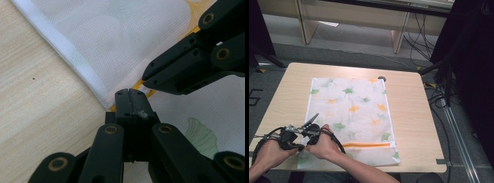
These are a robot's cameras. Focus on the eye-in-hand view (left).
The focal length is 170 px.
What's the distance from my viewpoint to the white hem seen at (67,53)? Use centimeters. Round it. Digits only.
11
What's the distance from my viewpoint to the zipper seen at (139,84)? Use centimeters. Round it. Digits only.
11
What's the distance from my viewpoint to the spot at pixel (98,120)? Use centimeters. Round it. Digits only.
11
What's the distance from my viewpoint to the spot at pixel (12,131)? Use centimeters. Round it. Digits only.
10
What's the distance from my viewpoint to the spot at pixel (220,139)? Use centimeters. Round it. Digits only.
12
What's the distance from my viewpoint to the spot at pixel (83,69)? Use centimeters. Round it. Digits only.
11
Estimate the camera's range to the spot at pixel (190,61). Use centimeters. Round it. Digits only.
8
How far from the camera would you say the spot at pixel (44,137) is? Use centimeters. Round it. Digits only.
10
